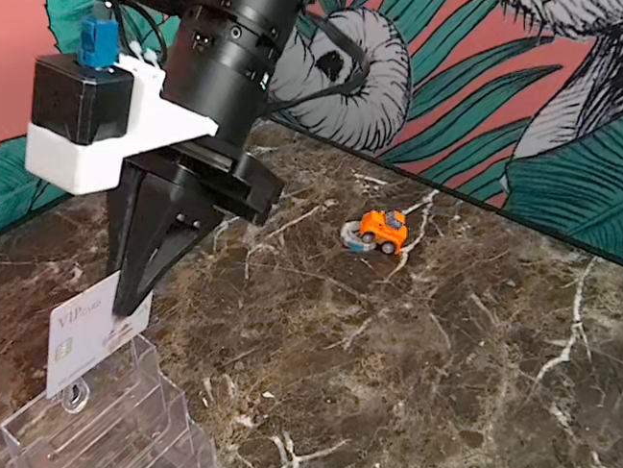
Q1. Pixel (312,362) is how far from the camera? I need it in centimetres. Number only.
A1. 53.4

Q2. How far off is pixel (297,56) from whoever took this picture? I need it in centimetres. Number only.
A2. 91.1

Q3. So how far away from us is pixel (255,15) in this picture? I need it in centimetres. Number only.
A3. 33.2

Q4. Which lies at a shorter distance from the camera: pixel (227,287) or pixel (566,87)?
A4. pixel (227,287)

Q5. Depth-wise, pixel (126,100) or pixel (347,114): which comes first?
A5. pixel (126,100)

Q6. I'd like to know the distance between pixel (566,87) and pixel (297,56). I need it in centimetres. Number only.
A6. 34.9

